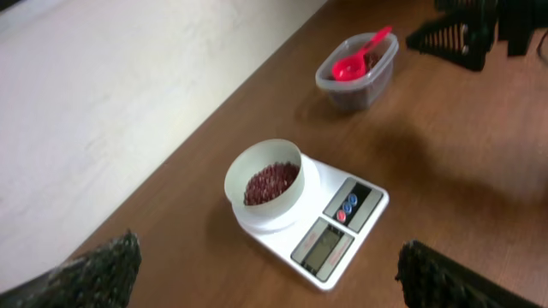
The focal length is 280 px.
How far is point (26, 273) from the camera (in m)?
0.542
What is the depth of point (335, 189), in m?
0.399
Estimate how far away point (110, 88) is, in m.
0.573
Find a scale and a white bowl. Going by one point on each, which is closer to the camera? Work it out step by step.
Scale: pixel (314, 236), depth: about 36.3 cm
White bowl: pixel (272, 151), depth: about 43.5 cm
Depths: 36.3 < 43.5
Closer: scale
